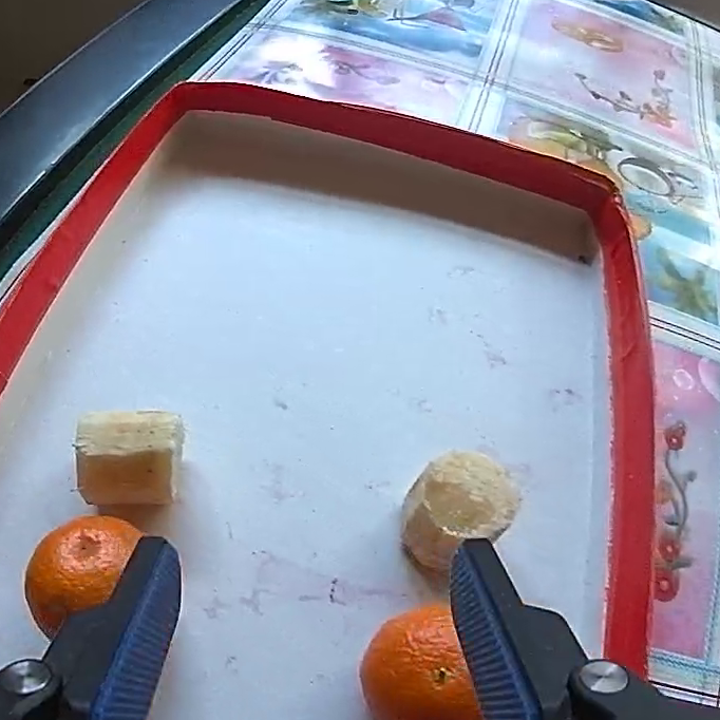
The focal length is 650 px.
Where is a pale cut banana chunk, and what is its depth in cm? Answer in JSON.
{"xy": [125, 453], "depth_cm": 16.7}
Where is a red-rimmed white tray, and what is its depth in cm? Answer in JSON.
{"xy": [354, 296], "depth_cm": 23.7}
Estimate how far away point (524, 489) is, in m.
0.20
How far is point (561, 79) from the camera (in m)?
0.35
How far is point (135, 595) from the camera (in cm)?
9.8
